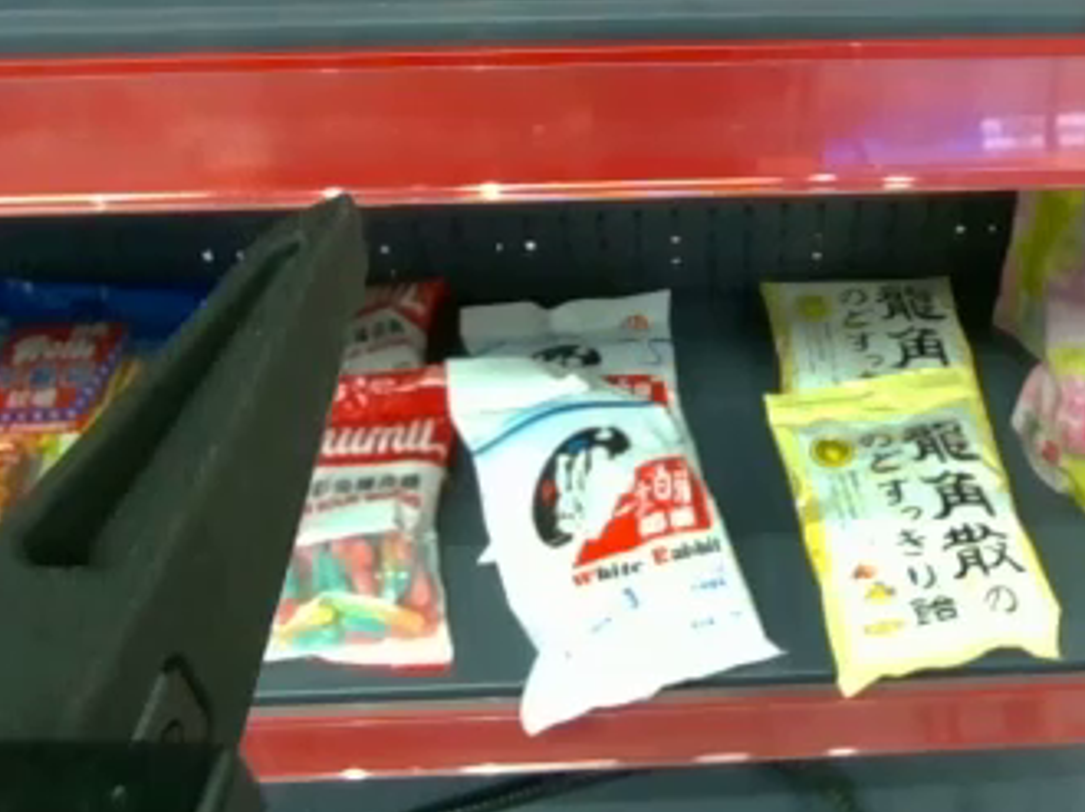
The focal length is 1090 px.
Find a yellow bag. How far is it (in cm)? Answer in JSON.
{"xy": [922, 550], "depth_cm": 59.7}
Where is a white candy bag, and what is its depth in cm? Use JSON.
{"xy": [609, 534], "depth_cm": 57.5}
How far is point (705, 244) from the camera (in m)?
0.724
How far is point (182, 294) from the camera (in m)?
0.703
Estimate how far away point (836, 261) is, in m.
0.740
